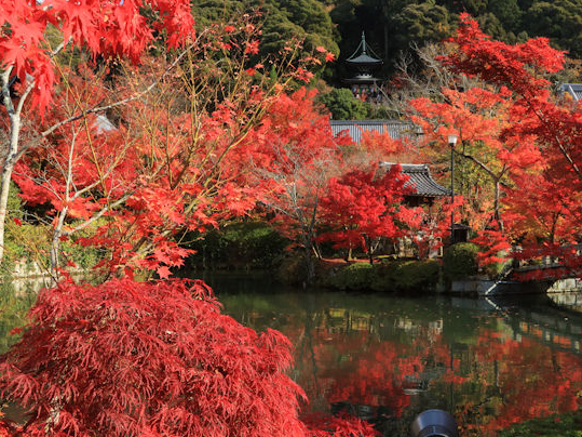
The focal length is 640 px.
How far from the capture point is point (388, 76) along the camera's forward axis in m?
34.6

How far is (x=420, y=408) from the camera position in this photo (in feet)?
24.1

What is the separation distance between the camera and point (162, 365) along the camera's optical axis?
241cm

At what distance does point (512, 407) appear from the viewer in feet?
24.1

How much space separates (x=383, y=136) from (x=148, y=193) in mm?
20469

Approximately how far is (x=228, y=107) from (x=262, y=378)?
158 inches

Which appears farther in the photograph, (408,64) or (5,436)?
(408,64)

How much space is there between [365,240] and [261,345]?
16354mm

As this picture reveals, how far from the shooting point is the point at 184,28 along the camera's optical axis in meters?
3.00

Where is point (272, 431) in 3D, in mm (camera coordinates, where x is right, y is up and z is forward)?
(-70, -810, 2440)

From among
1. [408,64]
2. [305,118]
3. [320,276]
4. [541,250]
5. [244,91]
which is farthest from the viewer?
[408,64]

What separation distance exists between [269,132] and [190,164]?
13.6 metres

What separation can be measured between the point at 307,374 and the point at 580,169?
4.57 meters

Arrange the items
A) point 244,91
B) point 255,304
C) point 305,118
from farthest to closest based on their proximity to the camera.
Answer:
1. point 305,118
2. point 255,304
3. point 244,91

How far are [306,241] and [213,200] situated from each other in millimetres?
12523

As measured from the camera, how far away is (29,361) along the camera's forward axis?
2427 millimetres

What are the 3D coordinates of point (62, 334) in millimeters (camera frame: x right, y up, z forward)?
(-850, -431, 2374)

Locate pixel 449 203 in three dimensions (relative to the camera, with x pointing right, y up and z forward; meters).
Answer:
(4.54, 0.42, 18.26)

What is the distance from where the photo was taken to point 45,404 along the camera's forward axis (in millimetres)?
2325

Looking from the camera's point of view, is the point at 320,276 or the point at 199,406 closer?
the point at 199,406

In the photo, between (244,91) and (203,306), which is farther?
(244,91)

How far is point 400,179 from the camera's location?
17.2 metres

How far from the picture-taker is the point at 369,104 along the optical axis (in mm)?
32027
